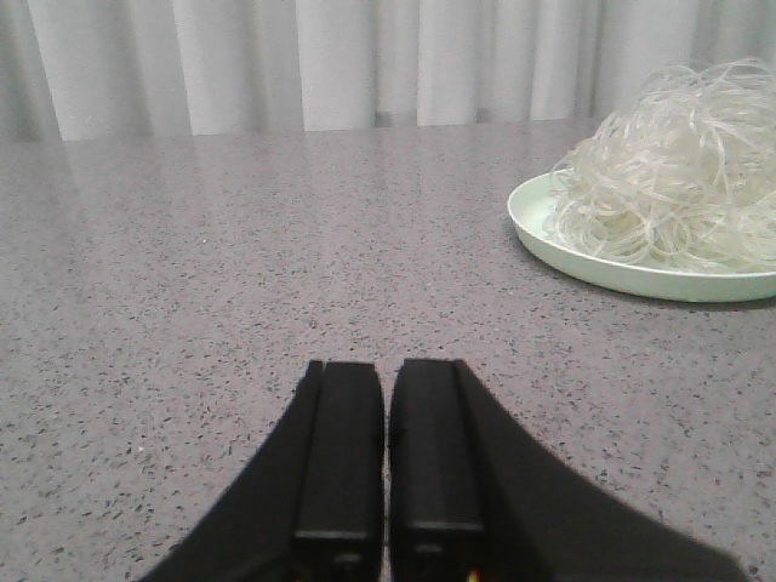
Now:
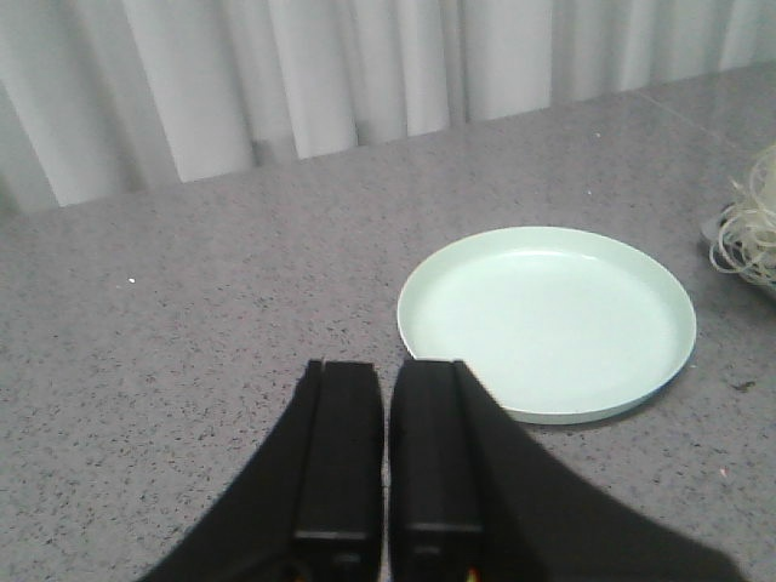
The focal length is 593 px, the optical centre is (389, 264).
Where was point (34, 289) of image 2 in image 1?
[159, 176]
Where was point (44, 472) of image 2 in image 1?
[142, 276]
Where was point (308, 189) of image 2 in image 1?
[423, 142]
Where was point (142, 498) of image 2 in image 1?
[231, 301]
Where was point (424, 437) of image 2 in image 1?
on the gripper
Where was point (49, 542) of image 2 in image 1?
[135, 318]
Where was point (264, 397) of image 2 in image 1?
[361, 255]
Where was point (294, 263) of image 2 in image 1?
[402, 181]
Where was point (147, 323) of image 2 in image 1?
[256, 203]
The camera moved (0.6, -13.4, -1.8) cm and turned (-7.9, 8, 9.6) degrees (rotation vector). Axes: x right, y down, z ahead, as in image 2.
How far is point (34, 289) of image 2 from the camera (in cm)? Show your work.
Same point in image 1: (159, 176)
Lens distortion: small
With the camera's turn undone = (159, 176) rotated by (7.9, -8, -9.6) degrees = (30, 133)
Shift in y = 133 - 289 = -156 px
Pixels from centre = 133 - 264 = -131 px
Depth = (focal length * move down - pixels from centre * move ahead) / shift = (593 * (-13.4) - (-131) * (-1.8)) / (-156) = (-7946.2 - 235.8) / (-156) = -8182 / (-156) = 52.4 cm
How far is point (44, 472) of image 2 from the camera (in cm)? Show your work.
Same point in image 1: (142, 276)
Lens distortion: small
With the camera's turn undone = (142, 276) rotated by (7.9, -8, -9.6) degrees = (37, 244)
Shift in y = 244 - 472 = -228 px
Pixels from centre = 244 - 264 = -20 px
Depth = (focal length * move down - pixels from centre * move ahead) / shift = (593 * (-13.4) - (-20) * (-1.8)) / (-228) = (-7946.2 - 36) / (-228) = -7982.2 / (-228) = 35.0 cm
